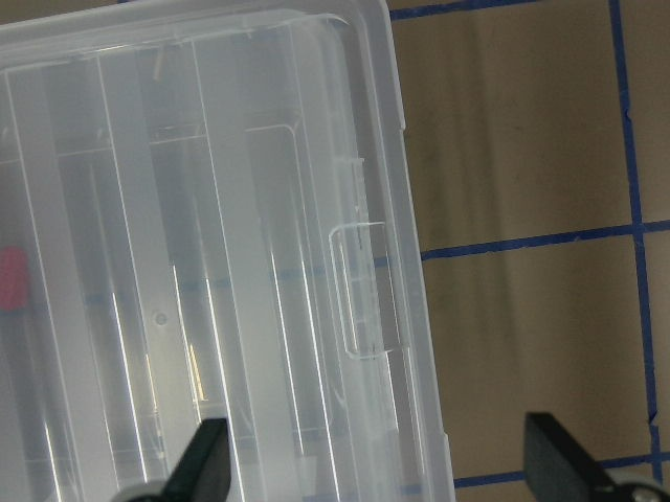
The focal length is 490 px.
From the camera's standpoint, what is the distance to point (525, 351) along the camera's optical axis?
1.633 ft

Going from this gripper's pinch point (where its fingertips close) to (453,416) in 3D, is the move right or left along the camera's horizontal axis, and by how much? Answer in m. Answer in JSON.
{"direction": "right", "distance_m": 0.109}

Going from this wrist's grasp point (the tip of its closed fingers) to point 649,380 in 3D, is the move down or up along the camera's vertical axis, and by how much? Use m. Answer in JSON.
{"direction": "down", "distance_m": 0.075}

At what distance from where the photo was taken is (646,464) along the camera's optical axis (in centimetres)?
50.6

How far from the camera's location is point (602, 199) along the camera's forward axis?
1.591ft

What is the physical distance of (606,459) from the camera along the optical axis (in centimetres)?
50.6

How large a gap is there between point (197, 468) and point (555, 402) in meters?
0.475

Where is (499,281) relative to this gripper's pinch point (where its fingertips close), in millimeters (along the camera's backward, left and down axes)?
(-332, -153, -26)

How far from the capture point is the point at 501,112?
0.479 m

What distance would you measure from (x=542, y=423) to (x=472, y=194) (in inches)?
14.69

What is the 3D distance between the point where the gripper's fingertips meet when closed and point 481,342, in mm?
365

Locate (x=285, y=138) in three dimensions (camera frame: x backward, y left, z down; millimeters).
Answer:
(-441, 47, -102)

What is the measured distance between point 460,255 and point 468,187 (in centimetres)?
6.8

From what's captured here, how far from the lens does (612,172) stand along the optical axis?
483 mm

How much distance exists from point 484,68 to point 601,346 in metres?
0.305

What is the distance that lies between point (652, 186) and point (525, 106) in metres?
0.152

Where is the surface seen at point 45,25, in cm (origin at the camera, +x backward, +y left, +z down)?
(-31.0, 18.7, -14.5)

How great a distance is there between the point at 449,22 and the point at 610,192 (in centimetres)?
23.2

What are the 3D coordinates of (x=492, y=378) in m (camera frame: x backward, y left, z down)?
(-0.500, -0.159, 0.131)

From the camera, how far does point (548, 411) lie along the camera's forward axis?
0.502 m

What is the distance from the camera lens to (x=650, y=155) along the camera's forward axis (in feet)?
1.578

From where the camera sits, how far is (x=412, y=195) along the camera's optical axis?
486 mm
